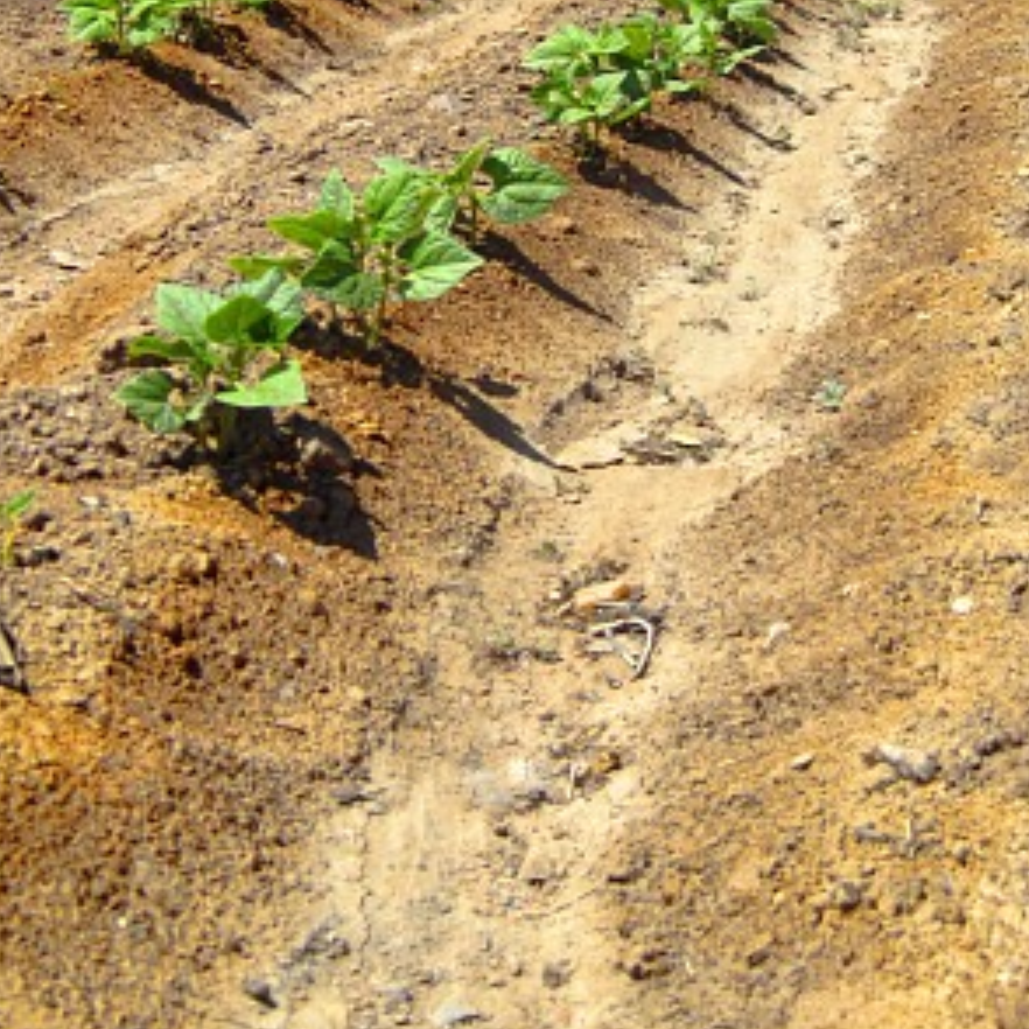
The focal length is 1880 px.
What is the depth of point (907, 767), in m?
4.445
